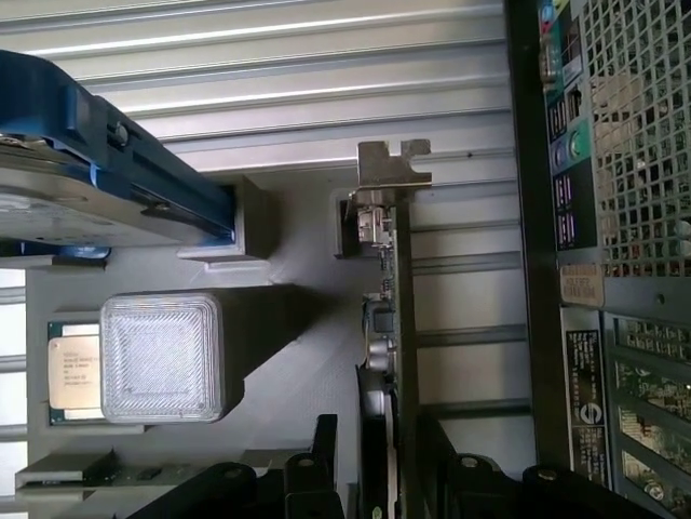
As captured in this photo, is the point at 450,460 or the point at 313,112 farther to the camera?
the point at 313,112

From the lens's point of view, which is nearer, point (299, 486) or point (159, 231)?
point (299, 486)

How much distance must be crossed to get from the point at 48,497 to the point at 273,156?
0.210m

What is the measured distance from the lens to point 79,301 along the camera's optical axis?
238 mm

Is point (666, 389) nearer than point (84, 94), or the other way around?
point (84, 94)

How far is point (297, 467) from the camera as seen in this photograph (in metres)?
0.093

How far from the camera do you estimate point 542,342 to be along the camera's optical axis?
0.210 meters

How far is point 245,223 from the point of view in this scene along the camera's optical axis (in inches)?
7.68

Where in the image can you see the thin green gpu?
[402,314]

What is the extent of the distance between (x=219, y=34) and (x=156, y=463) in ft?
0.810

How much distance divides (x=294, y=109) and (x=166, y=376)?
0.190m

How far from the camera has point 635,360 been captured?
0.613 ft

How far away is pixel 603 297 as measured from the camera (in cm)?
17.1

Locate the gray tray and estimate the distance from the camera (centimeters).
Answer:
(302, 335), 23.0 centimeters

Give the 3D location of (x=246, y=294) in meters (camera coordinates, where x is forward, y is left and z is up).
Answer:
(0.121, 0.028, -0.009)

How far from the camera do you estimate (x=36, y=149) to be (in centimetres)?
9.0

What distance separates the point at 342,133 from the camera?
0.240 meters

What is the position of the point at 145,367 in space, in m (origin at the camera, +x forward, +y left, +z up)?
(0.091, 0.043, -0.022)

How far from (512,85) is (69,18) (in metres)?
0.262
